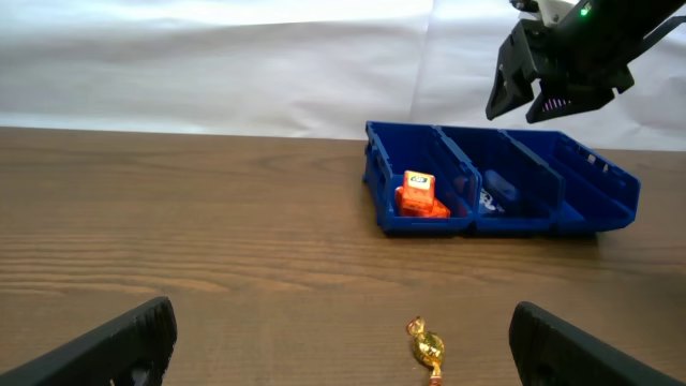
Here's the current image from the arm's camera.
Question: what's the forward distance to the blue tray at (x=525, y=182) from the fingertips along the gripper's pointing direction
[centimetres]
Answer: 33.8 centimetres

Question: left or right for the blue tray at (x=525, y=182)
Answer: right

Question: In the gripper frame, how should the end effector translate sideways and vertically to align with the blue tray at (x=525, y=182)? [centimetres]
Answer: right 21.7 centimetres and down 10.7 centimetres

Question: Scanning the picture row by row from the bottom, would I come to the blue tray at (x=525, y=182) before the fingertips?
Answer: no

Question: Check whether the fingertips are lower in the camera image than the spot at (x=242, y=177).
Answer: yes

